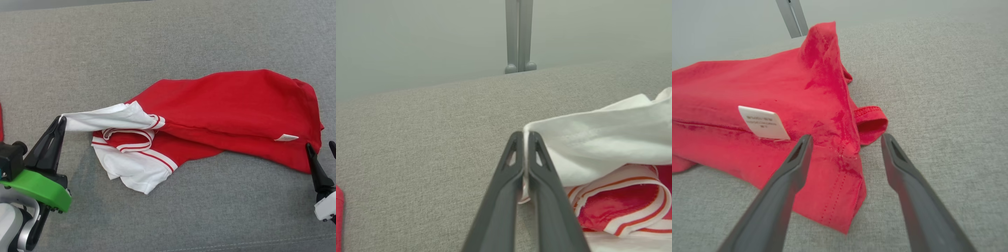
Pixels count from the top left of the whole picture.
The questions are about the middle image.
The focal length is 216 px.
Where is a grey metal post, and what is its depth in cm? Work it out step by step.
Position in the image: (523, 24)
Edges: (506, 24), (531, 24)
Span in the image = 531 - 506 = 25 px
Physical span ≈ 7.7 cm
Distance from the camera = focal length * physical span / span in the image = 216 * 7.7 / 25 = 66.5 cm
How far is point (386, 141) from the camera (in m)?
0.269
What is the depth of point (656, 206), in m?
0.180
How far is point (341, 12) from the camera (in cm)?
48.7
